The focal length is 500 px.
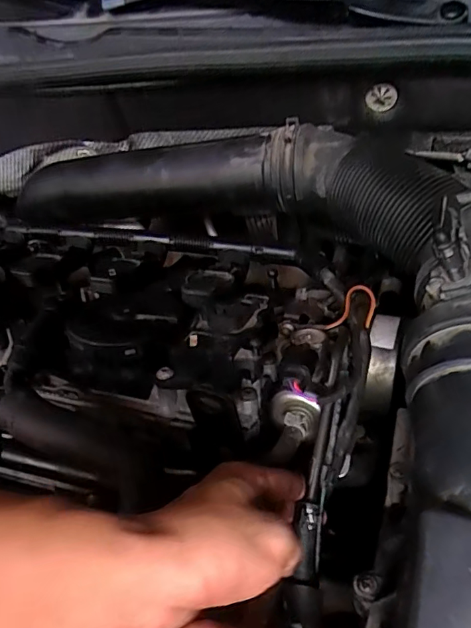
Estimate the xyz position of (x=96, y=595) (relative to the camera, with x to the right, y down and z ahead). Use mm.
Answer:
(-56, 114, 198)

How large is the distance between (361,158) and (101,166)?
1.008 ft

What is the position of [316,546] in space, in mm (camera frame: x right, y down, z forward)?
(52, 150, 320)

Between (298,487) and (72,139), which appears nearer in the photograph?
(298,487)

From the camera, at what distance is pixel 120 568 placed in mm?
201

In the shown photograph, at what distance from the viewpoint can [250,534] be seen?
23.0cm

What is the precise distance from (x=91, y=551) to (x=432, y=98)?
49.4 cm

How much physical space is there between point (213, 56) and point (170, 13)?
0.163 meters

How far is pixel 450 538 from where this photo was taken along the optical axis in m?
0.209

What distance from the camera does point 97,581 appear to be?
19.8cm

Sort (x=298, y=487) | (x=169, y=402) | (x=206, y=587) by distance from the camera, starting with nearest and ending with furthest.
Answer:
(x=206, y=587)
(x=298, y=487)
(x=169, y=402)

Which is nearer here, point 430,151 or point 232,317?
point 232,317

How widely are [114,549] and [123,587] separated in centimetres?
1.6

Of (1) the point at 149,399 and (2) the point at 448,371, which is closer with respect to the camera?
(2) the point at 448,371

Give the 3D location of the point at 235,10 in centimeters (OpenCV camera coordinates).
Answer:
(0.0, -34.8, 59.4)

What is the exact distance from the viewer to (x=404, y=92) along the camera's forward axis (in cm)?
50.2

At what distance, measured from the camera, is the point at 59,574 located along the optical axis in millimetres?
195

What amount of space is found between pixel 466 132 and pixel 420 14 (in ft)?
0.395

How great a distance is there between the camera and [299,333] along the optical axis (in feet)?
1.268

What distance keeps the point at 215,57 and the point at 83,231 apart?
221mm

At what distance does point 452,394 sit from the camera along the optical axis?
0.277 metres

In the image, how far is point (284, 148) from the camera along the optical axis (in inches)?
18.33

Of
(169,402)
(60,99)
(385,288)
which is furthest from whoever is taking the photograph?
(60,99)
